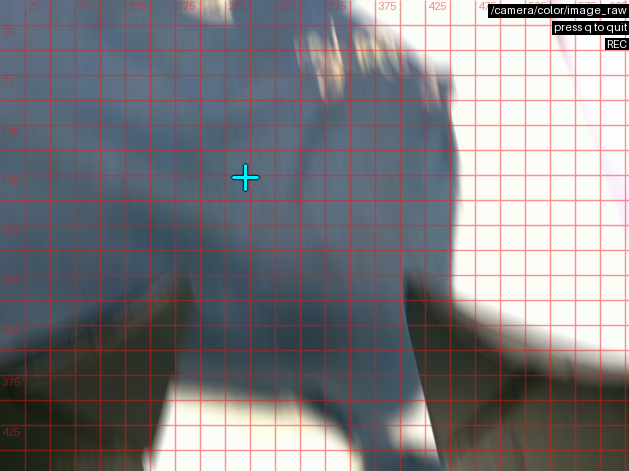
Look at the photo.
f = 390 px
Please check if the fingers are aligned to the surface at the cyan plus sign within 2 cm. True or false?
False
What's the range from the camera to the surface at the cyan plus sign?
20.0 cm
